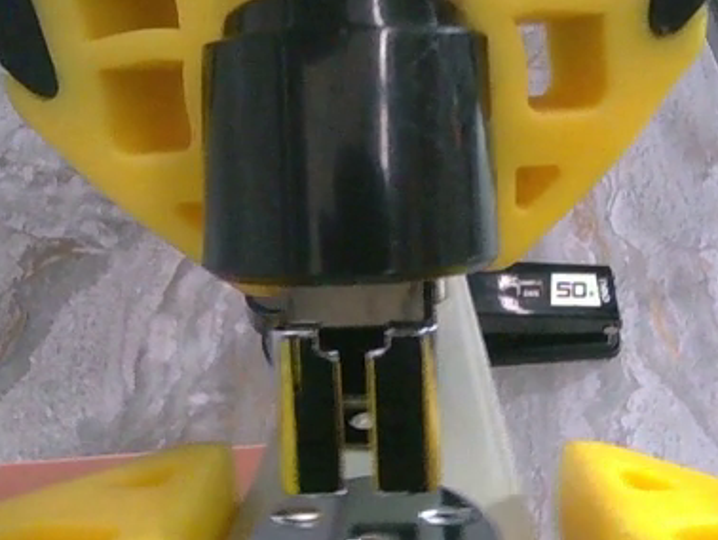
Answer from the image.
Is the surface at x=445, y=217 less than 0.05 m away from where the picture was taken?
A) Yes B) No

B

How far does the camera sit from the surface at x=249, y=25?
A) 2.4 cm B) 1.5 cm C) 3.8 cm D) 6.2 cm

D

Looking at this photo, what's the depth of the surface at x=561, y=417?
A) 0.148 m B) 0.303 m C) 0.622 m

B

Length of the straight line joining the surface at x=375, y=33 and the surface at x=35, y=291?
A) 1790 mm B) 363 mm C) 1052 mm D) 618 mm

B

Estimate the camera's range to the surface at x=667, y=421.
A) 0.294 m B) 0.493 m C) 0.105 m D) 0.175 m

A

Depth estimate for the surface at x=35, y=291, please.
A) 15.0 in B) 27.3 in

A

